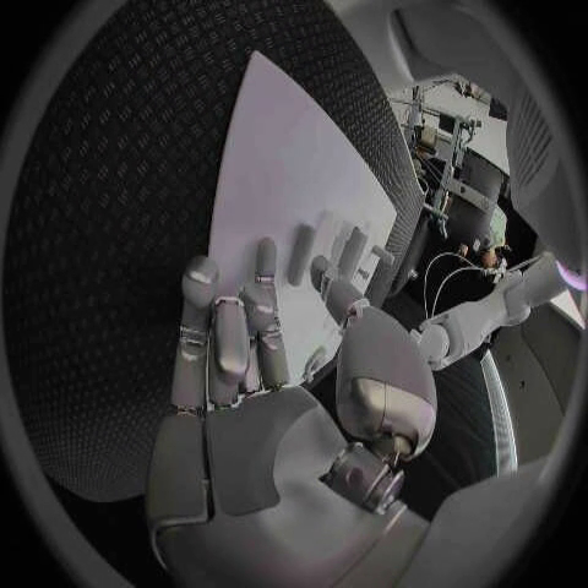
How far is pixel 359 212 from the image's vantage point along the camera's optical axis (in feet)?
0.682

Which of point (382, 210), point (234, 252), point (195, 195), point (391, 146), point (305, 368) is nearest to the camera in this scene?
point (195, 195)

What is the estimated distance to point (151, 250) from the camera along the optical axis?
3.24 inches

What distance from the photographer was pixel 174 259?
96 millimetres

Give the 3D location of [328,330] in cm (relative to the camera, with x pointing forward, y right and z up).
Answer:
(33.0, 8.1, -6.2)

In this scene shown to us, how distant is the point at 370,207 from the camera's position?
22.3 cm

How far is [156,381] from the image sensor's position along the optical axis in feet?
0.395

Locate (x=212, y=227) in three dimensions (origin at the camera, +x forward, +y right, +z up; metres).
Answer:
(0.101, -0.052, 0.035)

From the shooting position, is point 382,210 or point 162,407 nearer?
point 162,407

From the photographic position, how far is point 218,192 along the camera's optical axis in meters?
0.093

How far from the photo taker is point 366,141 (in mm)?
158

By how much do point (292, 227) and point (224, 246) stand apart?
64 mm

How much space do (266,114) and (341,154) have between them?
90mm

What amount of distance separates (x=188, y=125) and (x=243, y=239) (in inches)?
2.95

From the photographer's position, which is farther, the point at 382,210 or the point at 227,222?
the point at 382,210

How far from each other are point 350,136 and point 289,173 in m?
0.091

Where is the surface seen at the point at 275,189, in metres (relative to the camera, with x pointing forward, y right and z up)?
(0.117, -0.011, 0.064)

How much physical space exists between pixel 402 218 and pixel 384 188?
0.205 m

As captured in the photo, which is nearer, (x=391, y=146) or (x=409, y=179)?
(x=391, y=146)

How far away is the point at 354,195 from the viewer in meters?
0.184

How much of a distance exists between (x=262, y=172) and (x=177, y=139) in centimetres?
6.0

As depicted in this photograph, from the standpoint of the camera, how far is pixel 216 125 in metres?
0.074

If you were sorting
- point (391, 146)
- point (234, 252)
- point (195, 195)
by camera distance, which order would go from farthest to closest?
1. point (391, 146)
2. point (234, 252)
3. point (195, 195)
